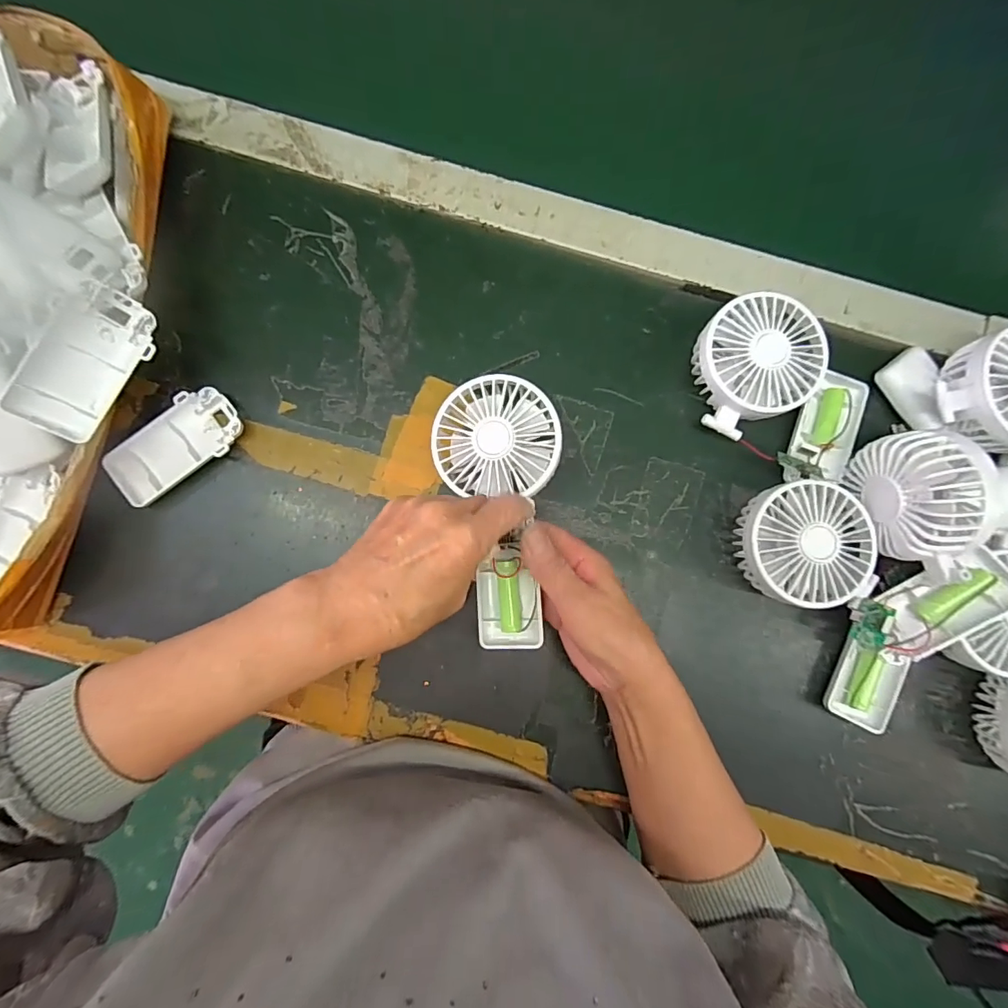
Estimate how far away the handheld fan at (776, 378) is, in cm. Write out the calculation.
Edges: (784, 294), (784, 478)
Real size ≈ 13.8 cm
Size in pixels = 478 - 294 = 184 px
Focal length ≈ 490 px
Depth = focal length · real size / size in pixels = 490 · 13.8 / 184 = 36.8 cm
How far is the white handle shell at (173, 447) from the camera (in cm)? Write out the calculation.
Edges: (116, 488), (231, 402)
Real size ≈ 10.5 cm
Size in pixels = √((231 - 116)² + (488 - 402)²) = 144 px
Depth = focal length · real size / size in pixels = 490 · 10.5 / 144 = 35.7 cm
